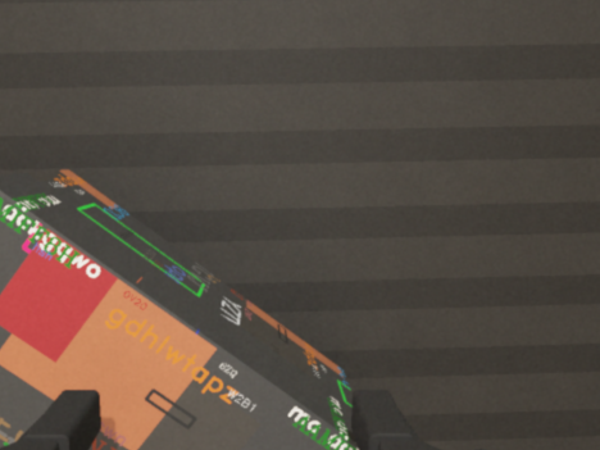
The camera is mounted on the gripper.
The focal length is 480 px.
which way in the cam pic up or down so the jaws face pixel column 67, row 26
up
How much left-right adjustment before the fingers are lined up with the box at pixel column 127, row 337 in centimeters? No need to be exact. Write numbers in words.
left by three centimetres
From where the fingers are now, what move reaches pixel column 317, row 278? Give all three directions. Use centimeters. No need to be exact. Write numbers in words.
right by three centimetres, up by two centimetres, forward by eight centimetres
